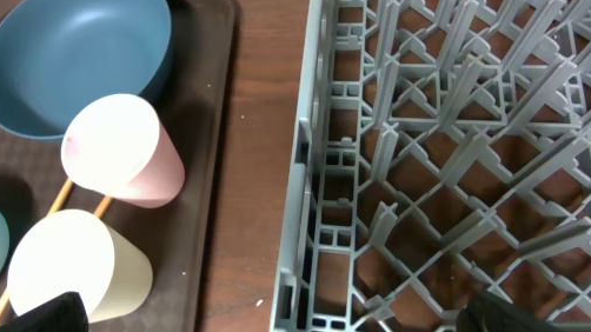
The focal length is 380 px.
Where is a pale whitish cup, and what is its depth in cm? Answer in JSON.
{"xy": [75, 257], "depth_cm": 25.0}
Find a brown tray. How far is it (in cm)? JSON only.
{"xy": [10, 166], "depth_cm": 38.8}
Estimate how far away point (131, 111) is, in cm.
28.7
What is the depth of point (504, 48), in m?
0.341
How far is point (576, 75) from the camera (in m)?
0.311
